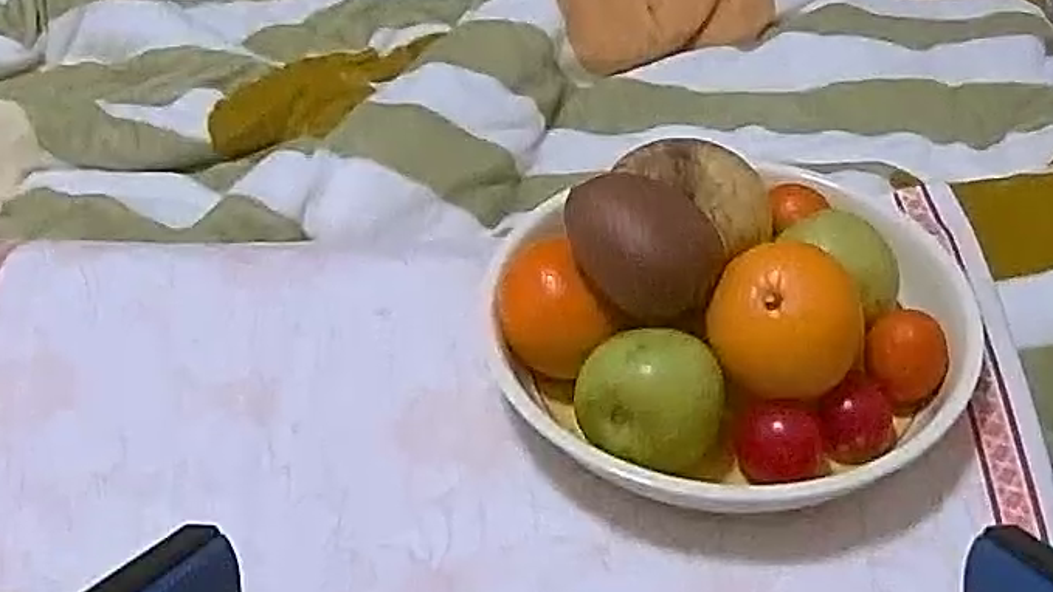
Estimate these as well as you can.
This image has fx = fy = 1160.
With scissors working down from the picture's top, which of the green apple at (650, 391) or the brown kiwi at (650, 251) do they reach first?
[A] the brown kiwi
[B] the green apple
[A] the brown kiwi
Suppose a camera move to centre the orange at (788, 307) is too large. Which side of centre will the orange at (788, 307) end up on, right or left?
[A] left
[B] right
[A] left
